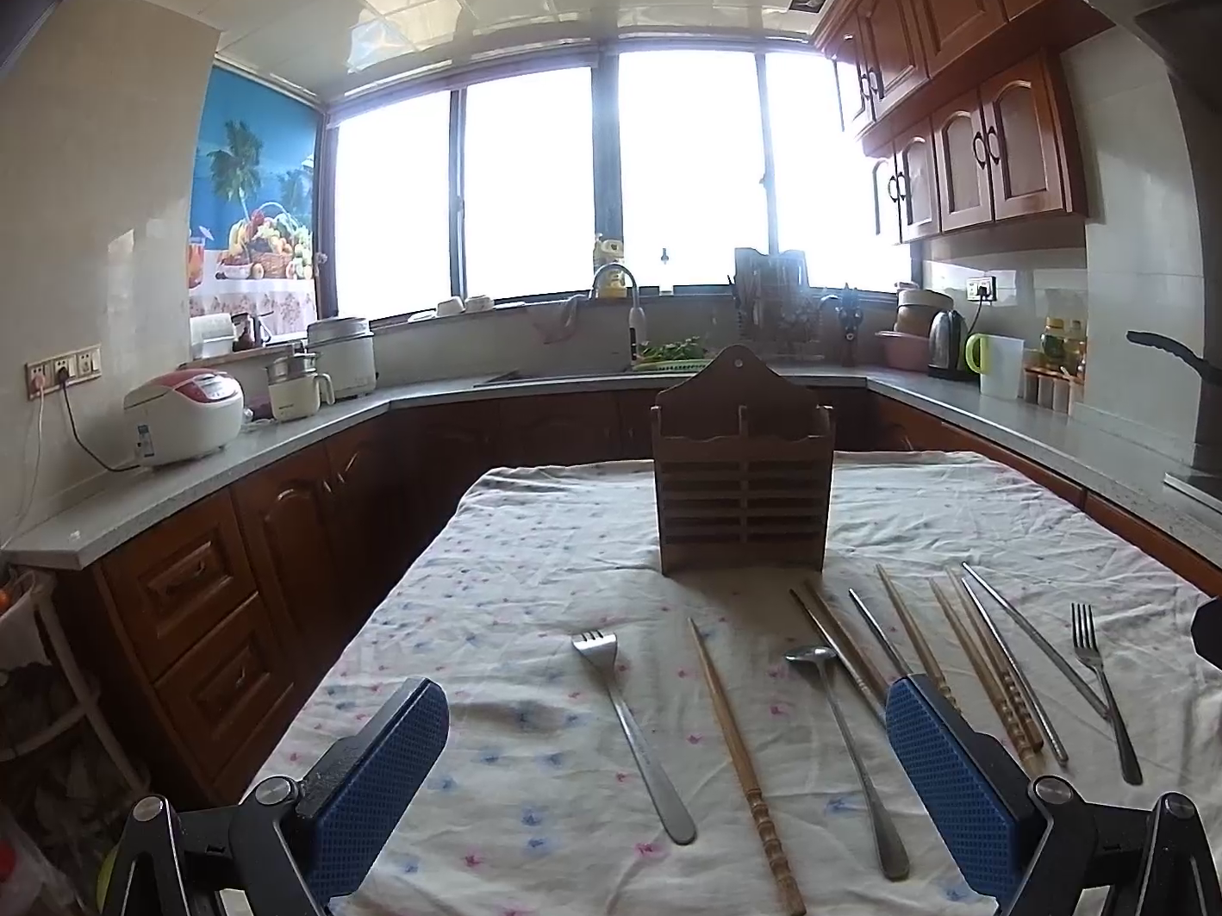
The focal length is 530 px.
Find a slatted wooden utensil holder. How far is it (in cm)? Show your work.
Position in the image: (742, 487)
Edge pixels: (740, 345), (746, 567)
Size in the image = sqrt((746 - 740)^2 + (567 - 345)^2) = 222 px
Real size: about 19.4 cm
Distance from the camera = focal length * real size / size in the image = 530 * 19.4 / 222 = 46.3 cm
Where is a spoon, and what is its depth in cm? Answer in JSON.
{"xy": [850, 754], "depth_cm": 24.8}
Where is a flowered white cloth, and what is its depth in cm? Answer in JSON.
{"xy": [518, 564], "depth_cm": 47.2}
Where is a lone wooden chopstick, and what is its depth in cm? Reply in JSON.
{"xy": [746, 771], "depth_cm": 24.3}
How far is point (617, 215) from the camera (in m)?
1.898
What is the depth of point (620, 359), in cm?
189.8
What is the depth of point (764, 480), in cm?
42.2
